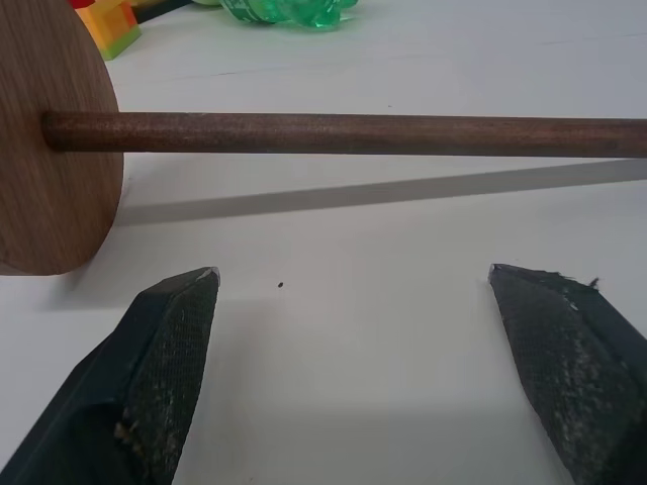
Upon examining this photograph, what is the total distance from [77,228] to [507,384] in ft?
0.423

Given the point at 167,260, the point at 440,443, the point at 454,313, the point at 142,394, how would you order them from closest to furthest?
the point at 142,394 < the point at 440,443 < the point at 454,313 < the point at 167,260

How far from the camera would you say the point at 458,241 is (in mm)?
121

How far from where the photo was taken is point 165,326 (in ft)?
0.231

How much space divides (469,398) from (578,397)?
2.6 centimetres

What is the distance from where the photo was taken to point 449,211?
13.1 centimetres

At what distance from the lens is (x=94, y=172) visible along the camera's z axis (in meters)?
0.132

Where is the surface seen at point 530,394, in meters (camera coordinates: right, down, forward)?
(0.044, 0.032, 0.084)

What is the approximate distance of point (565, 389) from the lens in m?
0.070

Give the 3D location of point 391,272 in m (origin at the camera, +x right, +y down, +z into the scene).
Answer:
(0.020, 0.008, 0.116)

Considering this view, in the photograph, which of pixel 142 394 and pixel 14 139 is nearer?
pixel 142 394

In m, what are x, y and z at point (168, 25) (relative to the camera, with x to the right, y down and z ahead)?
(-0.145, -0.206, 0.370)

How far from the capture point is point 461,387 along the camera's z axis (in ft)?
0.296

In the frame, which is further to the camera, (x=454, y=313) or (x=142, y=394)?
(x=454, y=313)

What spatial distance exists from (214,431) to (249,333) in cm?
2.6

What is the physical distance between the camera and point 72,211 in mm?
120

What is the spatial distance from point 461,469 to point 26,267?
0.112m

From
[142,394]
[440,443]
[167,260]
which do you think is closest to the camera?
[142,394]

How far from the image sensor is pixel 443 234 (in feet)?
0.407

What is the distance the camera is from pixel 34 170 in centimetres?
10.3

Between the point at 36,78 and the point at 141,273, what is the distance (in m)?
0.062

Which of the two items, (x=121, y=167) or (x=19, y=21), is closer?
(x=19, y=21)

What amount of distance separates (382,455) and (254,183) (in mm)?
109
